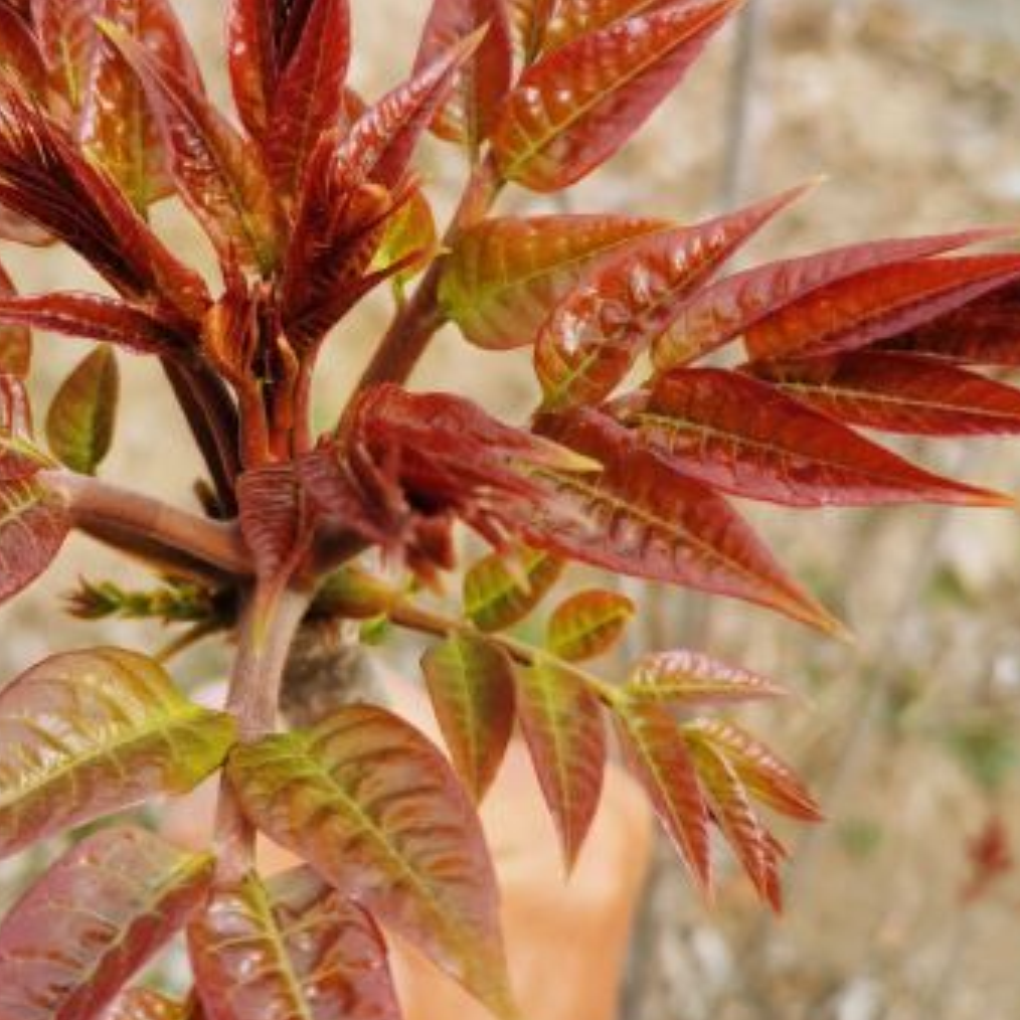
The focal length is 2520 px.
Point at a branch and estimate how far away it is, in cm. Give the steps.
Location: (427, 291)
Opposite edges: (360, 393), (490, 158)
Apparent span = √((490 - 360)² + (393 - 158)²) = 269 px
Physical span ≈ 5.6 cm
Depth = focal length × physical span / apparent span = 2520 × 5.6 / 269 = 52.5 cm
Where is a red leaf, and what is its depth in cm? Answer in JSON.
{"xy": [40, 771], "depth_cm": 45.7}
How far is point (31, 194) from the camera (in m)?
0.470
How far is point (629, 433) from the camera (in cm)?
47.7
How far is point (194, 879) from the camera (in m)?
0.460
